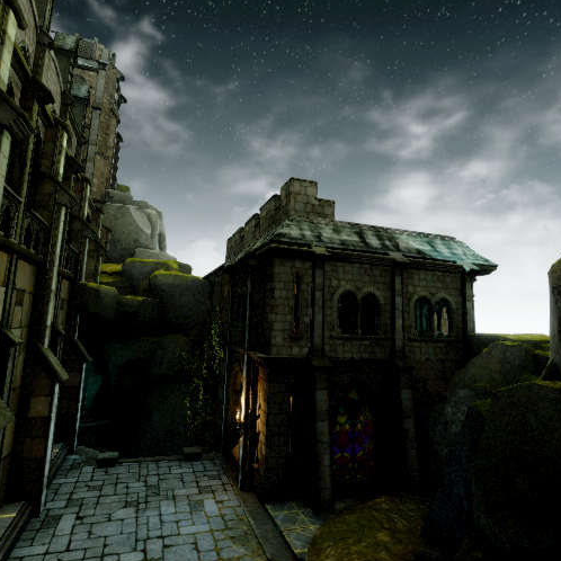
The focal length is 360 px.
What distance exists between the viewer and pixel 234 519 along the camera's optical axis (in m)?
12.9

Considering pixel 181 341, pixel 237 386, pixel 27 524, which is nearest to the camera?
pixel 27 524

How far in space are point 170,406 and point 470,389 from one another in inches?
670

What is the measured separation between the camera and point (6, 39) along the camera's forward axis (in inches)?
316

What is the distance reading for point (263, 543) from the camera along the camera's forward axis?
11.5 m

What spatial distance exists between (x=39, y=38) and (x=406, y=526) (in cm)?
2802

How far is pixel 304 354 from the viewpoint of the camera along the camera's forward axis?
47.1 feet

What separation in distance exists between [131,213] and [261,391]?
2501 centimetres

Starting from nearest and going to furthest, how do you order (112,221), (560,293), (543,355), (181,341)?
(560,293) → (543,355) → (181,341) → (112,221)

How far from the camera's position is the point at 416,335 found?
1606cm

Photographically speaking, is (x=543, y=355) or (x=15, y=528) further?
(x=543, y=355)

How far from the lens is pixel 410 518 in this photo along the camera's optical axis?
12.2m

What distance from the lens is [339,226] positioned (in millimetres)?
16610

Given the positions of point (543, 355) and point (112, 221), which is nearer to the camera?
point (543, 355)

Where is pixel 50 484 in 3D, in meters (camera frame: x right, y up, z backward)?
(-9.26, -8.16, -14.44)

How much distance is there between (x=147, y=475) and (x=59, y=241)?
10.6 m

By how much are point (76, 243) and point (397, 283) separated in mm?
16279

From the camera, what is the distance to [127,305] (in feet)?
72.2

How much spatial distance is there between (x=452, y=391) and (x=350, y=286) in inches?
218

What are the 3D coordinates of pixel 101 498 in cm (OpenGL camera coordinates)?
(-679, -823, -1375)

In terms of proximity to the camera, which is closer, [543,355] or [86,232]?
[543,355]

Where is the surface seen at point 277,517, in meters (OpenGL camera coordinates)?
(-0.12, -8.04, -12.61)

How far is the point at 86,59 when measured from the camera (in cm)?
3473
